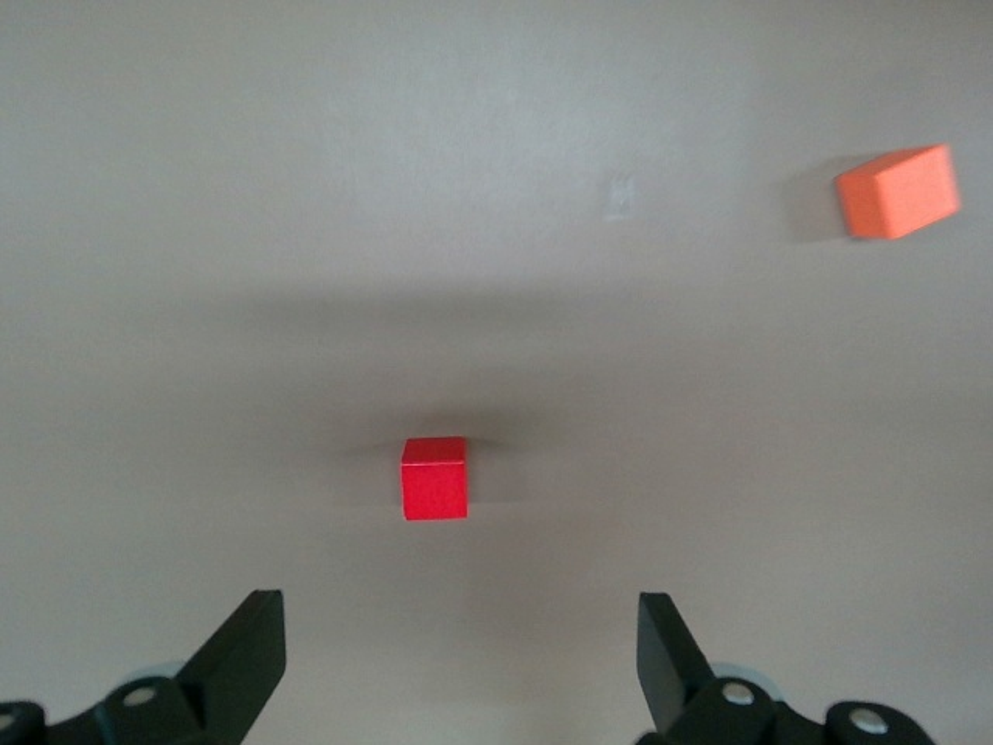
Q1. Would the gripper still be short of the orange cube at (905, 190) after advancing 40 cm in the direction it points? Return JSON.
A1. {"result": false}

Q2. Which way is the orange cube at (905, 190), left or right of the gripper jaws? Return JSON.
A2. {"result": "right"}

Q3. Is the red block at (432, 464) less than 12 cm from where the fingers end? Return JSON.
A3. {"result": false}

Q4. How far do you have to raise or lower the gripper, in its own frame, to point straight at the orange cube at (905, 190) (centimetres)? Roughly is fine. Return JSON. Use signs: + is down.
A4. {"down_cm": -17}

